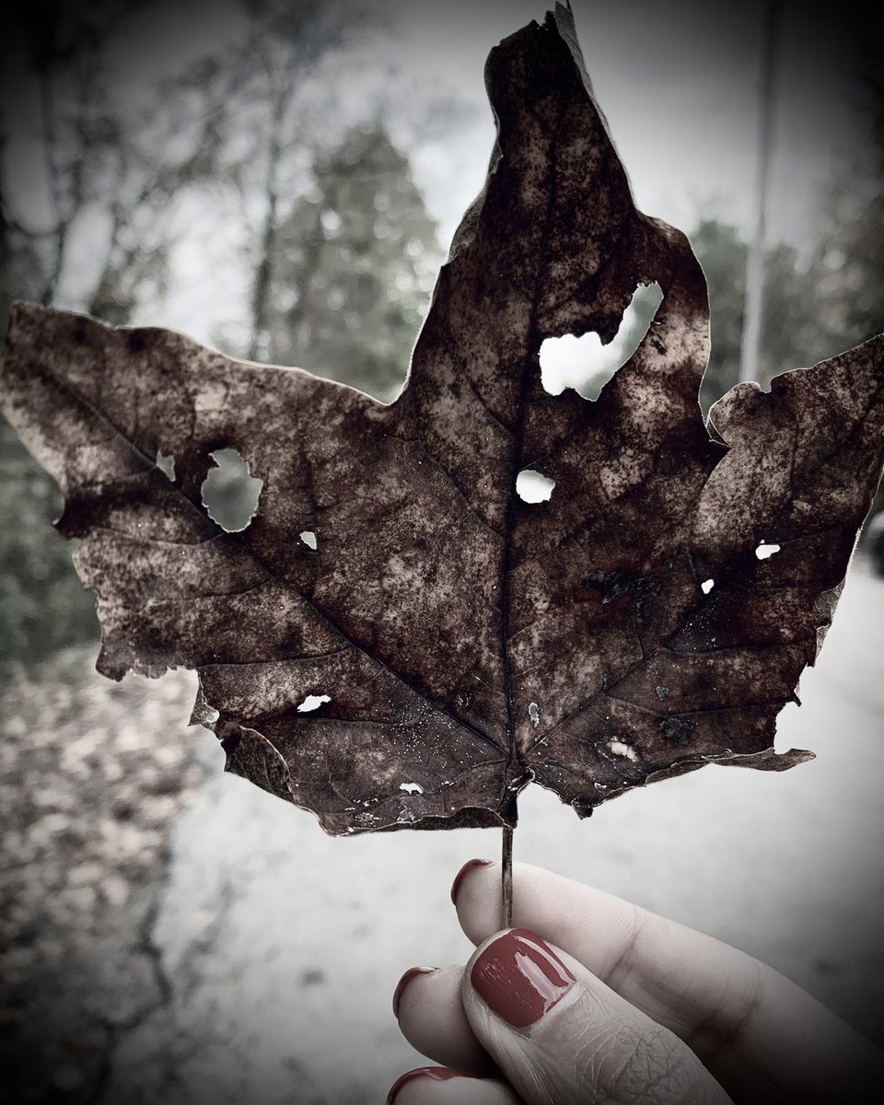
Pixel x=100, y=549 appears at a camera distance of 10 cm.
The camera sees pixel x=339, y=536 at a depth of 10 cm.
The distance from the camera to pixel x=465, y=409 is 10 cm.
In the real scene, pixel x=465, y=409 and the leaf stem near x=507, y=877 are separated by 7 cm, point to point.
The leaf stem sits 11 cm from the camera.
